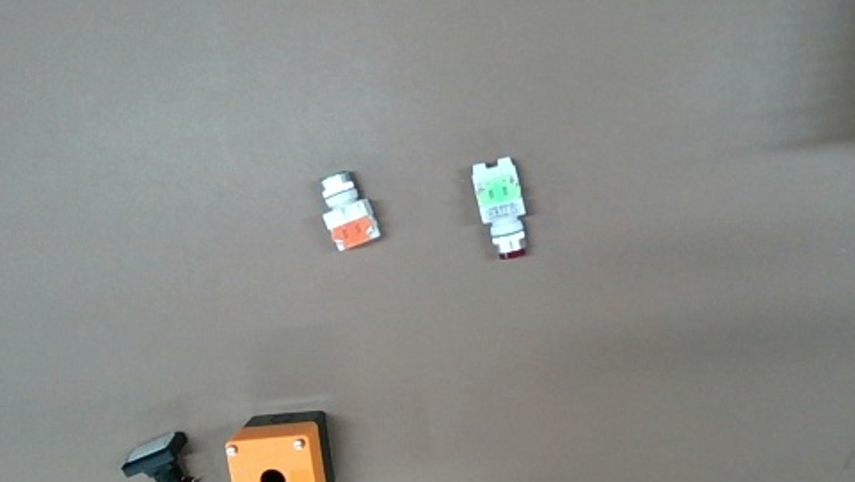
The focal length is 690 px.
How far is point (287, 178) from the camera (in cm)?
60.0
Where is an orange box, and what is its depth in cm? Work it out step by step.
Location: (278, 454)
Edges: (230, 473), (331, 463)
Apparent size = √((331 - 230)² + (473 - 463)²) = 101 px
True size ≈ 8.5 cm
Depth = focal length × true size / apparent size = 690 × 8.5 / 101 = 58.1 cm
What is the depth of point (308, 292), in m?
0.618
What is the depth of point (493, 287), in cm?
61.7
